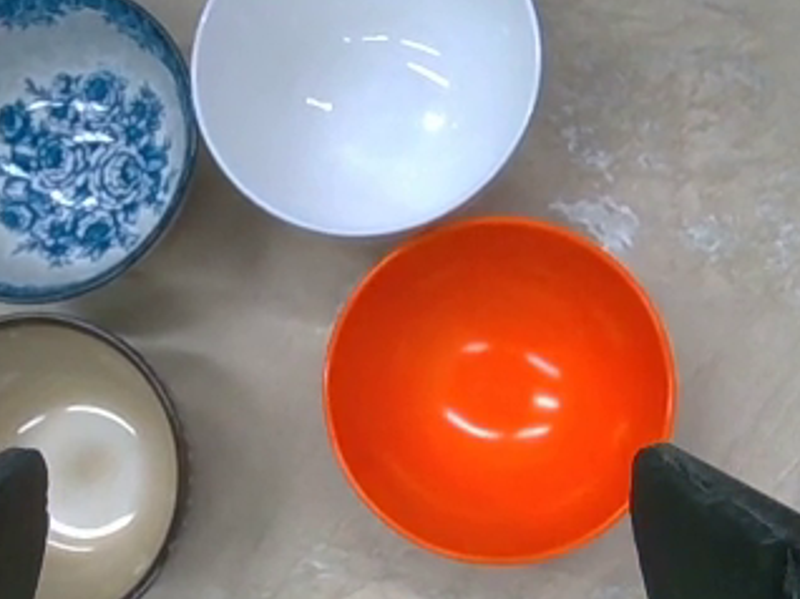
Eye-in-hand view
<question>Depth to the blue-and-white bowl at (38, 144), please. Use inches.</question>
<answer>Around 15.6 inches.</answer>
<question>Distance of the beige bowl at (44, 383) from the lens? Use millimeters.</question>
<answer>Around 370 millimeters.</answer>
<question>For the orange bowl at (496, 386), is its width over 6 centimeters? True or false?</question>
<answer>True.</answer>
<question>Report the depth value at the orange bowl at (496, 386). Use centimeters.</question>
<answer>Around 35.6 centimeters.</answer>
